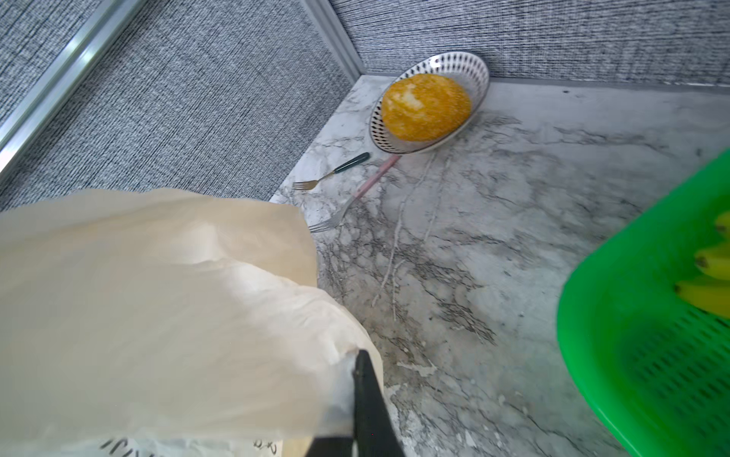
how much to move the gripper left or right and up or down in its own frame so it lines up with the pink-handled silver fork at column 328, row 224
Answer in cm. Left: 5.8cm / down: 13.8cm
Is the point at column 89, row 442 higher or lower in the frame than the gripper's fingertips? Lower
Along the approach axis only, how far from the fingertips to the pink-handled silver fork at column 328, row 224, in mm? 381mm
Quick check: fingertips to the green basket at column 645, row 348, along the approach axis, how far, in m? 0.083m
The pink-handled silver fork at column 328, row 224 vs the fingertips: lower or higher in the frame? Higher
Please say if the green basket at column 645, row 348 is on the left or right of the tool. Right
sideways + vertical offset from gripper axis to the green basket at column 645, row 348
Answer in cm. Right: 23.5cm / down: 9.1cm
